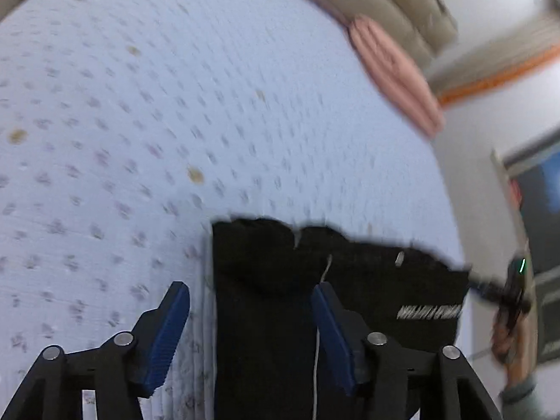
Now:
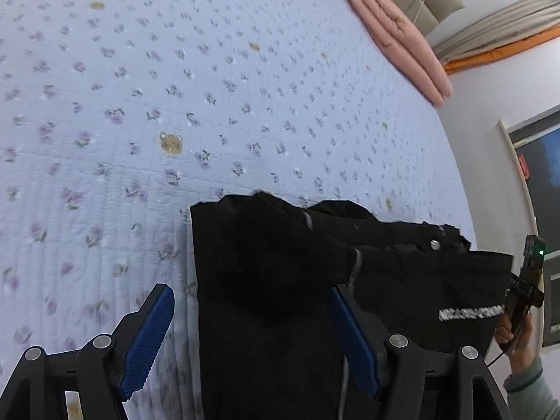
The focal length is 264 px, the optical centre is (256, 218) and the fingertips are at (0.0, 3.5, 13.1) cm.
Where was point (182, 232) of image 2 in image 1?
[203, 245]
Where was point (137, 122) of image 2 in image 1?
[170, 157]
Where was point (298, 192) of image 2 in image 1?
[291, 217]
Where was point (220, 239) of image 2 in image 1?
[232, 248]
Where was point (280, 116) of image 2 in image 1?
[280, 154]
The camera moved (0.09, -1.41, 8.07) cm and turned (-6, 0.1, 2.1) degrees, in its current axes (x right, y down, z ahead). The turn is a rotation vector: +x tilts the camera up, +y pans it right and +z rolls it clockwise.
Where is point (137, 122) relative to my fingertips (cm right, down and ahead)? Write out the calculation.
Same point in image 1: (170, 157)
Lens distortion: too large to triangulate
Depth by eye ≈ 20.2 cm
Right of the camera ≈ -10.3 cm
Down from the camera ≈ -8.4 cm
Offset = (right, down, depth) − fingertips = (-10.3, -8.4, 20.2) − (0.0, 3.5, 13.1) = (-10.3, -11.9, 7.1) cm
If I closed now, would that point be between the fingertips? no
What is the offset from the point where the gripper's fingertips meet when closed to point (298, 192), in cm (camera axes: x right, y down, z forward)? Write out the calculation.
Same point in image 1: (291, 217)
Lens distortion: small
Corrected for the turn = (291, 217) rotated by (6, -0.1, -2.1) degrees = (290, 188)
Shift in x = 290 − 298 = -8 px, too small to triangulate
Depth by eye ≈ 28.6 cm
Right of the camera ≈ 4.7 cm
Down from the camera ≈ -2.9 cm
Offset = (right, down, depth) − fingertips = (4.7, -2.9, 28.6) − (0.0, 3.5, 13.1) = (4.7, -6.4, 15.5) cm
If I closed now, would that point be between the fingertips? no
